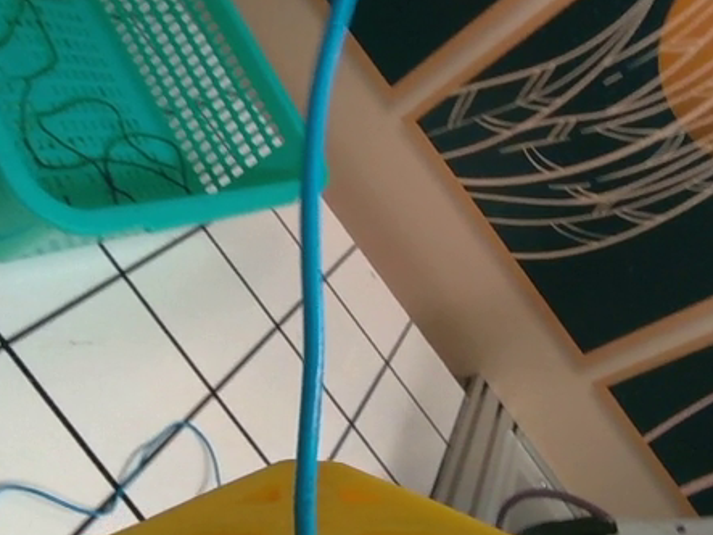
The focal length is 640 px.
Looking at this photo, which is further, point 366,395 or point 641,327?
point 641,327

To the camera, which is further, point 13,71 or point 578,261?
point 578,261

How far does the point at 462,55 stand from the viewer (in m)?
0.633

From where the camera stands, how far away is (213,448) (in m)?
0.400

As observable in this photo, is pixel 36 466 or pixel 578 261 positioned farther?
pixel 578 261

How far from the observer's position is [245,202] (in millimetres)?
376

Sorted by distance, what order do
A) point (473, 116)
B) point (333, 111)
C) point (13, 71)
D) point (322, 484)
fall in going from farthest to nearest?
1. point (333, 111)
2. point (473, 116)
3. point (13, 71)
4. point (322, 484)

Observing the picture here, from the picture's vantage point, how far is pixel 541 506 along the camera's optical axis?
0.714 m

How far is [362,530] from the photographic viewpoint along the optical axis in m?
0.072

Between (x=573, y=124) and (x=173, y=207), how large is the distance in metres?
0.439

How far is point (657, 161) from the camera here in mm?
611

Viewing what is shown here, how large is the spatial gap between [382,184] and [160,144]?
280mm

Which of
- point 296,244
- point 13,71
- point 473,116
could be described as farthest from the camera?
point 473,116

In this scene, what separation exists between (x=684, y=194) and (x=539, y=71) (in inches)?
6.90

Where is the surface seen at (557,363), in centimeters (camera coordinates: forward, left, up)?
(71.7, -21.9, -10.4)

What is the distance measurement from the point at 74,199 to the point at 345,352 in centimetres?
26.5

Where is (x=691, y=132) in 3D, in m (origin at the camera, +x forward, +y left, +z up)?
(0.594, -0.299, 0.121)

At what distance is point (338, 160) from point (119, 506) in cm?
46.5

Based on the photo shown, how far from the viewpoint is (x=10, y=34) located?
43.0cm

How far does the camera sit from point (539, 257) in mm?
680

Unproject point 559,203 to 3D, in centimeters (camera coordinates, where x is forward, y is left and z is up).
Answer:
(65.5, -20.2, 6.4)

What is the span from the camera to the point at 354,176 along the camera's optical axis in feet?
2.339

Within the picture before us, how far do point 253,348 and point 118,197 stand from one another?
0.148 m
